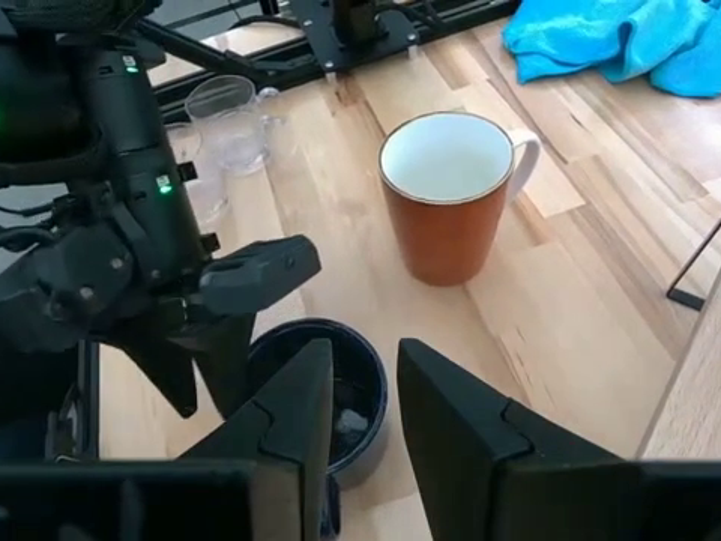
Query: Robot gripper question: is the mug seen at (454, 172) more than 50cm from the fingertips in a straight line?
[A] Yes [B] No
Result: [B]
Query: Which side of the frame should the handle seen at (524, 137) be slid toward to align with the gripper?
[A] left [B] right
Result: [A]
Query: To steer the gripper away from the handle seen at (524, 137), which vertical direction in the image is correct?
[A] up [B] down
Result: [B]
